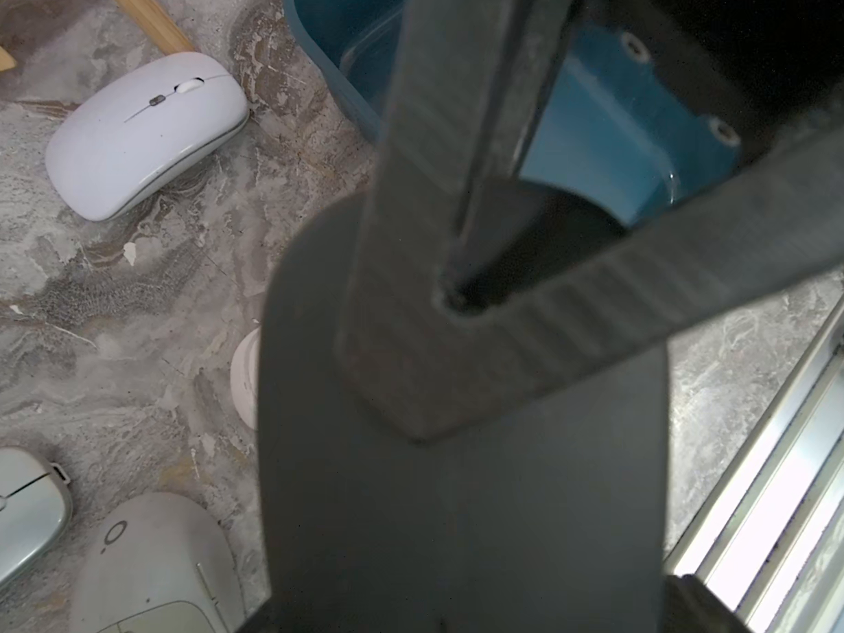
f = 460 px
**Question:** How far forward of the tool tip is the white mouse at x=173, y=108, along the tool axis in inches? Roughly is fine.
**Answer:** 8 inches

**Question:** Compared with the jaws, is the white mouse at x=173, y=108 on the left or the right?
**Answer:** left

